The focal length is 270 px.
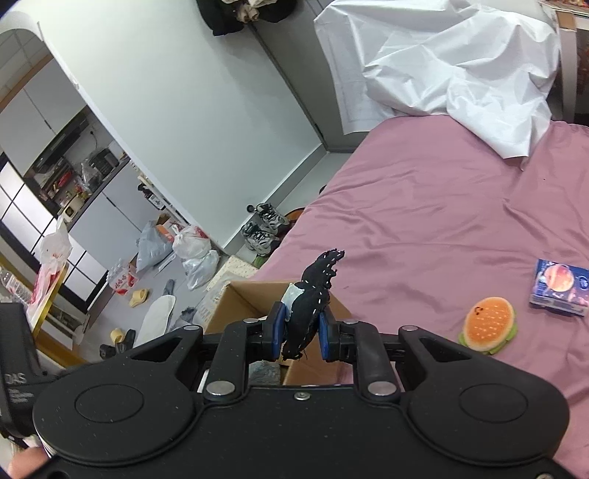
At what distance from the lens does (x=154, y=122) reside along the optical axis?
1.033m

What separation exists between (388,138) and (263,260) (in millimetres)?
857

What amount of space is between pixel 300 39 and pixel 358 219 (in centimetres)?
115.3

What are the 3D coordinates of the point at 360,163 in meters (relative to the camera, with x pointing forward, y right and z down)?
(0.552, 0.122, -0.168)

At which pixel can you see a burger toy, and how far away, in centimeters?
(488, 324), 20.4 centimeters

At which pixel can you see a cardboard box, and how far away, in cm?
(236, 306), 36.2 cm

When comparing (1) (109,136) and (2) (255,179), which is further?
(1) (109,136)

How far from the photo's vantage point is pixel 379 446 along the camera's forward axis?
0.039 meters

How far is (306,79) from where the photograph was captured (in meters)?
1.297

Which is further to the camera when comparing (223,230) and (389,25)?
(223,230)

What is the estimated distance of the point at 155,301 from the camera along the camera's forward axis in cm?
153.0

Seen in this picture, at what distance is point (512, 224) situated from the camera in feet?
0.900

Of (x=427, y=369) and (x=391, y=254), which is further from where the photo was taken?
(x=391, y=254)

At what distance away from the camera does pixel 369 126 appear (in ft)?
2.487

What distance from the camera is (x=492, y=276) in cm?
25.4

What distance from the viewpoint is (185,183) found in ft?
3.971

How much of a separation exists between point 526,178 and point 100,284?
10.291ft

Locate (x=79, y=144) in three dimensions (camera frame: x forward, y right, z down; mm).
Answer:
(1857, -2123, -935)

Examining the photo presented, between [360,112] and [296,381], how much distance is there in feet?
2.476

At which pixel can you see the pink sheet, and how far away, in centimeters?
(423, 206), 38.4 centimeters
